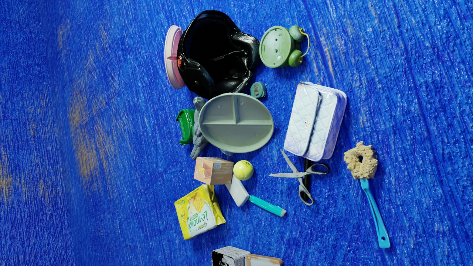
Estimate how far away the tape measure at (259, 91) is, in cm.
106.2
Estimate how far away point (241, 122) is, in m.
1.02
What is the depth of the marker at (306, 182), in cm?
94.6
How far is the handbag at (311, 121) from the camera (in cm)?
89.0
